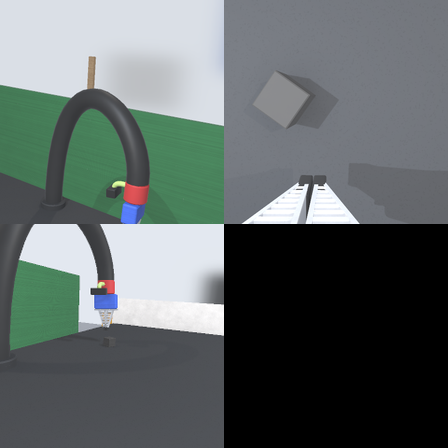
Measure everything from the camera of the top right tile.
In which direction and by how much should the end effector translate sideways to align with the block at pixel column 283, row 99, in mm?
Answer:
That's 22 mm left.
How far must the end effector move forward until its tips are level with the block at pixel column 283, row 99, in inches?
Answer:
Around 0.8 in to go.
